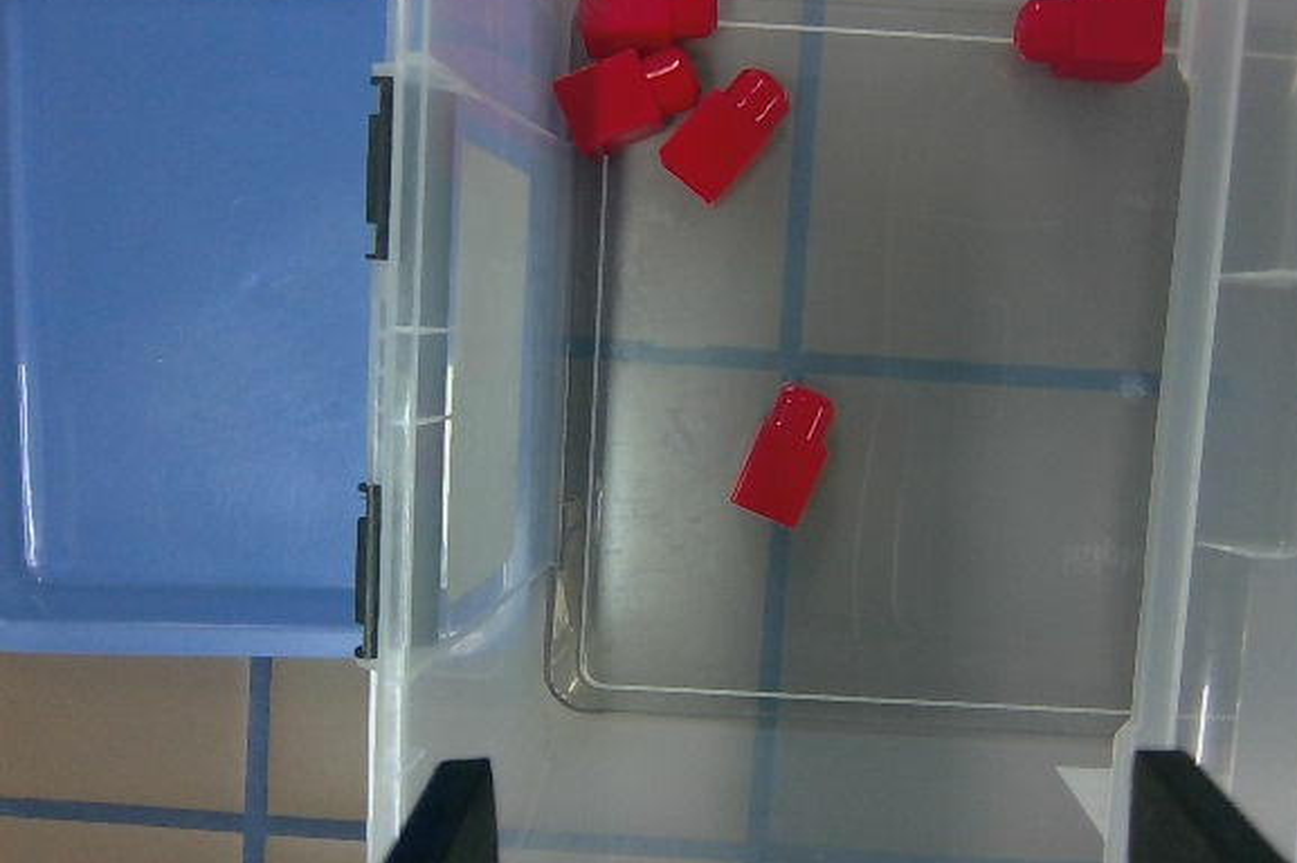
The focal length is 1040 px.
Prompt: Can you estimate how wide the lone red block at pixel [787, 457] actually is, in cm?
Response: Probably around 3.2 centimetres.

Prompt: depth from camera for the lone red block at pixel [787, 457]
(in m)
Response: Close to 0.447 metres.

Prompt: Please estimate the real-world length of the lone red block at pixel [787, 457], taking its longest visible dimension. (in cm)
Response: Approximately 6.0 centimetres.

